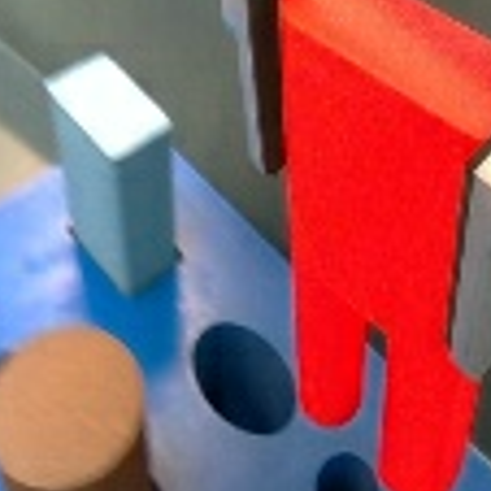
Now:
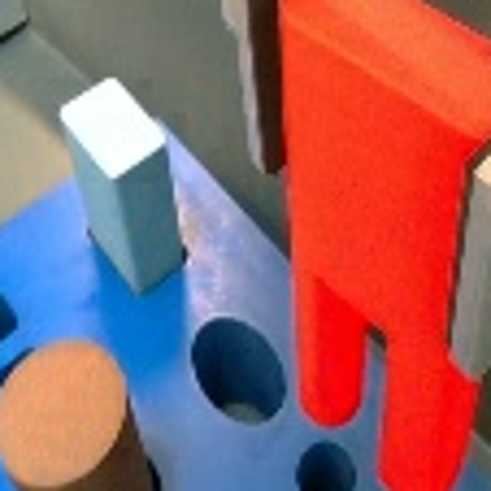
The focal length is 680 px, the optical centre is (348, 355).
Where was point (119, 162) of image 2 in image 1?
[119, 141]
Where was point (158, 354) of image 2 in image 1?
[154, 359]
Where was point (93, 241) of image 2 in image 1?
[75, 239]
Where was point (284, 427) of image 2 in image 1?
[297, 438]
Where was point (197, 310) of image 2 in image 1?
[195, 314]
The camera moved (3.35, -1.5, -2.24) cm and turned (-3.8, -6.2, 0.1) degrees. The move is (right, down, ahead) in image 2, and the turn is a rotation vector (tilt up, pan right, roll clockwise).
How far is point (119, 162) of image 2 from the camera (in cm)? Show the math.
In image 1: (119, 141)
Lens distortion: small, but non-square pixels can throw off triangulation
Depth ≈ 25.5 cm
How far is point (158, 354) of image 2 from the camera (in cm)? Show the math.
In image 1: (154, 359)
Lens distortion: small
With the camera's turn undone = (154, 359) rotated by (3.8, 6.2, -0.1) degrees = (231, 315)
Shift in x = 231 − 158 = 73 px
Pixels from centre = 231 − 348 = -117 px
Depth = (focal length × move right − pixels from centre × move ahead) ÷ shift = (680 × 3.35 − (-117) × (-2.24)) ÷ 73 = (2278 − 262.08) ÷ 73 = 2015.92 ÷ 73 = 27.6 cm
